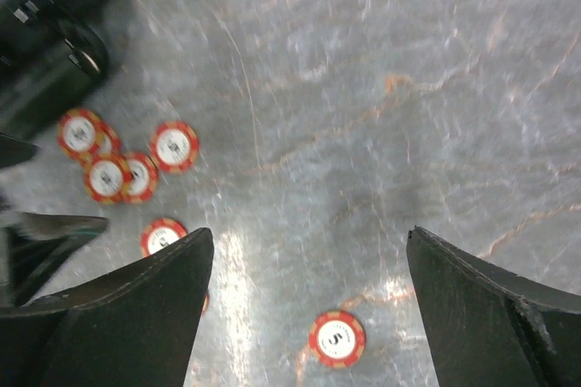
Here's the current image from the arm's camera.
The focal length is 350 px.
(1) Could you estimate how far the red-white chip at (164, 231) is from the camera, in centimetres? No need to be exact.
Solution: 27 cm
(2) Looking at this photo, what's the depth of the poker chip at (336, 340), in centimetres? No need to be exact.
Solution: 25 cm
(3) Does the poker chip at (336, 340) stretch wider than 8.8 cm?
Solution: no
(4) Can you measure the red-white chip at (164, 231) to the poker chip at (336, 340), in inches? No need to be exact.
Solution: 6 in
